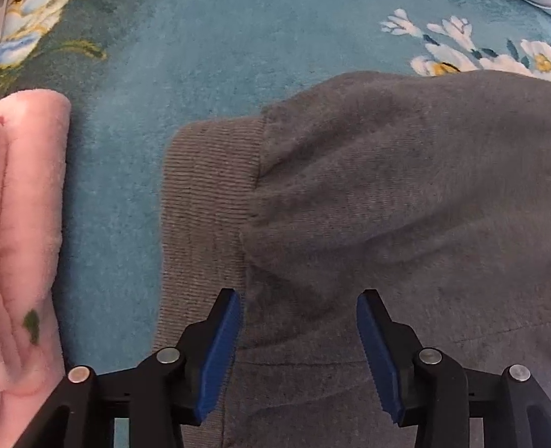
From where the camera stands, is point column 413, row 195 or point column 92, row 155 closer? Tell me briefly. Point column 413, row 195 is closest.
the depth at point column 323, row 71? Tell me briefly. It's about 15.2 cm away.
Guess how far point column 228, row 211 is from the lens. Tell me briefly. Its depth is about 12.6 cm.
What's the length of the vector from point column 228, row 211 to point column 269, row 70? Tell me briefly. Best guess: 8.1 cm.
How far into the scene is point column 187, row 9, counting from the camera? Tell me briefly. I'd say 15.5 cm.
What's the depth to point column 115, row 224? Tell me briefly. Looks like 14.3 cm.
